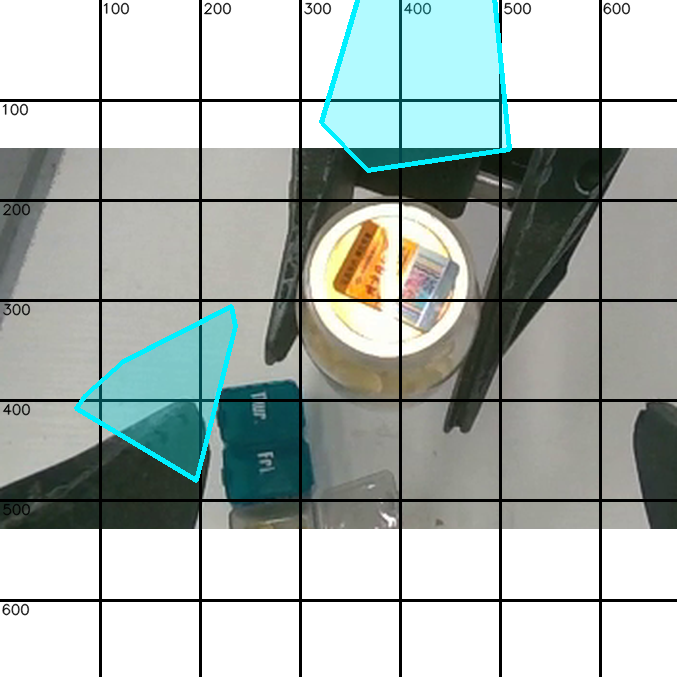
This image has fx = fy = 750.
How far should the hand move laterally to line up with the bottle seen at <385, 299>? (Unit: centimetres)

0.9 cm to the left

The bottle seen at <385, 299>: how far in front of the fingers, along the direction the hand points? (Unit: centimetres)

3.2 cm

